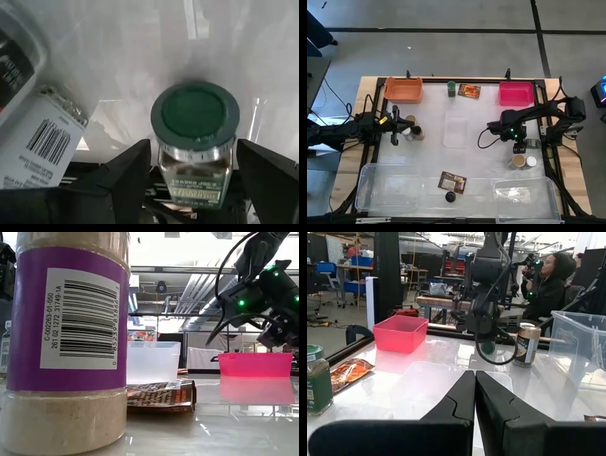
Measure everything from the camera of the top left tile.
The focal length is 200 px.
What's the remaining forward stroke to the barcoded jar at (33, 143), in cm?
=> 0.9 centimetres
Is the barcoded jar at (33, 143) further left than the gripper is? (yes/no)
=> yes
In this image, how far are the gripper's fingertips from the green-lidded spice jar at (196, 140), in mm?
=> 20 millimetres
